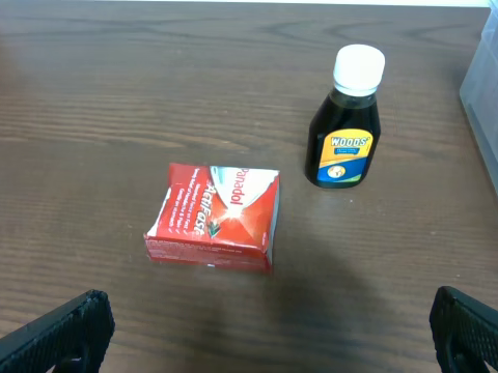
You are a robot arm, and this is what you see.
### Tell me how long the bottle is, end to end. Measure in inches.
4.4

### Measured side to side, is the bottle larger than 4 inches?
No

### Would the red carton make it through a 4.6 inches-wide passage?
Yes

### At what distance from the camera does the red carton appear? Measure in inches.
8.6

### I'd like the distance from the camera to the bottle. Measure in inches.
9.2

